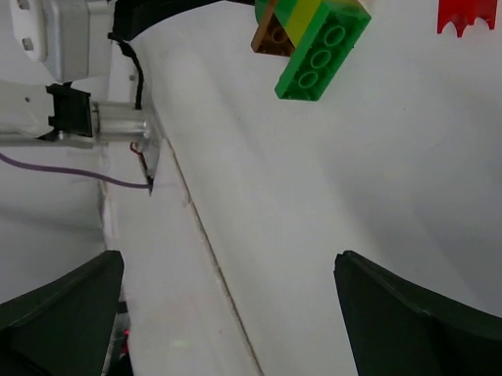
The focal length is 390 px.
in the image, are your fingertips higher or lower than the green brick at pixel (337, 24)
lower

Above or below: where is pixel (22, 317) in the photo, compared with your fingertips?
below

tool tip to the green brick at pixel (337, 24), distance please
about 0.149 metres

